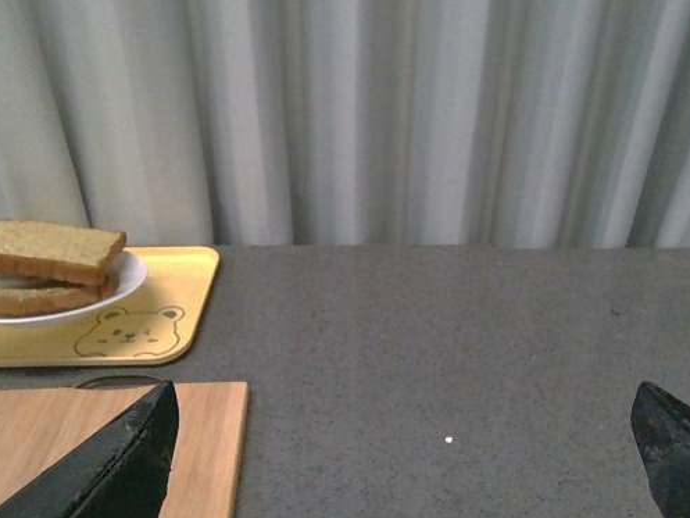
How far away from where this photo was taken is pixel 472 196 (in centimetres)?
74.7

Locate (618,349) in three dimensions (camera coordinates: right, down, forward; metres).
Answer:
(0.279, 0.092, 0.557)

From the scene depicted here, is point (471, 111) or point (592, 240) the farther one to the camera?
point (592, 240)

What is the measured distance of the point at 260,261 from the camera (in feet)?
2.39

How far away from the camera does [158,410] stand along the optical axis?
0.09 m

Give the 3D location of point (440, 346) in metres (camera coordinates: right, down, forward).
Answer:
(0.098, 0.089, 0.562)

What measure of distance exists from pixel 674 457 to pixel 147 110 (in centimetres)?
67.1

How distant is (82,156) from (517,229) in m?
0.59

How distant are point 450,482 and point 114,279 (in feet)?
1.25

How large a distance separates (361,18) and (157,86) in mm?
250

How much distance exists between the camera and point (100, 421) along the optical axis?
0.46m

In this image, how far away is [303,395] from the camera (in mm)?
501

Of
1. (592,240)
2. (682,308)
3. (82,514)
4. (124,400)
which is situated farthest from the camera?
(592,240)

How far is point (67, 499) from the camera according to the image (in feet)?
0.23

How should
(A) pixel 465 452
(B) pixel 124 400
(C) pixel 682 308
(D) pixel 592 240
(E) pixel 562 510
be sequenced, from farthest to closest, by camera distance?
(D) pixel 592 240
(C) pixel 682 308
(B) pixel 124 400
(A) pixel 465 452
(E) pixel 562 510

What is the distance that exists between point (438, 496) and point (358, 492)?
0.06 m

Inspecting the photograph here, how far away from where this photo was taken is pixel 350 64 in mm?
663

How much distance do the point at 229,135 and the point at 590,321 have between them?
480mm

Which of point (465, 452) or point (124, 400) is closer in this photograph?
point (465, 452)

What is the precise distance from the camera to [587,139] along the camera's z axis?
2.384ft

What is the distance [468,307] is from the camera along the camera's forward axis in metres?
0.62

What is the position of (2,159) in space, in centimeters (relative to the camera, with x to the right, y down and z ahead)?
(-41.4, -12.1, 66.8)

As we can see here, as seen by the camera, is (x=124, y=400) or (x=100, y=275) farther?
(x=100, y=275)
